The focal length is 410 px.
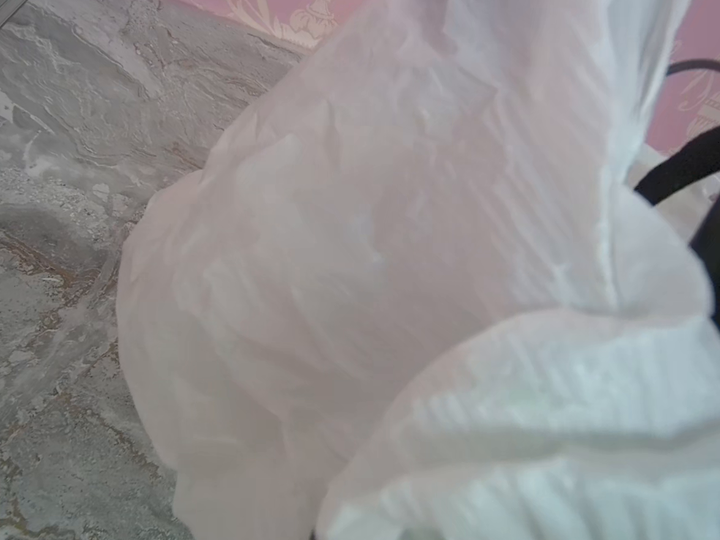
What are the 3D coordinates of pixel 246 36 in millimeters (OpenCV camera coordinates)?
(-131, -250, 471)

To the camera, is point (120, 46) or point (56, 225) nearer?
point (56, 225)

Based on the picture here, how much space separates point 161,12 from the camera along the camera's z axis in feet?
1.445

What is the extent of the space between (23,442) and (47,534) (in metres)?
0.048

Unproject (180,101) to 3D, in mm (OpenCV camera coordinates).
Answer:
(-170, -149, 387)

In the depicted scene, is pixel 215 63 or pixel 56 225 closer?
pixel 56 225

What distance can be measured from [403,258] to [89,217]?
0.307 metres

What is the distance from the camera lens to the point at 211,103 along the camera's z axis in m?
0.399

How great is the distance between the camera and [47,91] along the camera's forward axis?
1.121ft

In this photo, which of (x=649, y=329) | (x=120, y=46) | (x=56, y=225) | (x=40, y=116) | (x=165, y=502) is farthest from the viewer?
(x=120, y=46)

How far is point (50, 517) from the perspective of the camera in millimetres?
211

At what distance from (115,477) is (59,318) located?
0.334 ft

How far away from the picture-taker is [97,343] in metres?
0.260

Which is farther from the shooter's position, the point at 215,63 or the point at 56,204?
the point at 215,63

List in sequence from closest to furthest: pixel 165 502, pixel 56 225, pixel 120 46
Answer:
1. pixel 165 502
2. pixel 56 225
3. pixel 120 46

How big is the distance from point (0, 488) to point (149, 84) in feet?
1.053

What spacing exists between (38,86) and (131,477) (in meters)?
0.312

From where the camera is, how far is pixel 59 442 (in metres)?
0.228

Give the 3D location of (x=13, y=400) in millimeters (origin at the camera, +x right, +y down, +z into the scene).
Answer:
(-198, 70, 230)

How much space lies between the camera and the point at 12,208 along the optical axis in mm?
283

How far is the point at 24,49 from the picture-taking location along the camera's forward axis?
1.164 ft

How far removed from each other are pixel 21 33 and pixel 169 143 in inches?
6.58

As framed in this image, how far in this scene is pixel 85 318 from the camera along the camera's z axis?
0.867 ft
